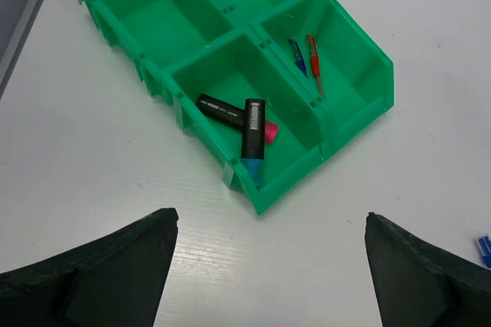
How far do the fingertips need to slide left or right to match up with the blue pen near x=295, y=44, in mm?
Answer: right 21 mm
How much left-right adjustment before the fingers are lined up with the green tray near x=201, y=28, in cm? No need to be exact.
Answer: left 11 cm
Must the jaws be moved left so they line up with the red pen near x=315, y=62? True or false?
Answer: false
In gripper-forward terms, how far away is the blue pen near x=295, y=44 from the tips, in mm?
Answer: 373 mm
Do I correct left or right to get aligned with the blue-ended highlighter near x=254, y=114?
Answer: left
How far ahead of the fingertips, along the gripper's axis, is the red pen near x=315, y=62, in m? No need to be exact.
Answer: 0.35 m
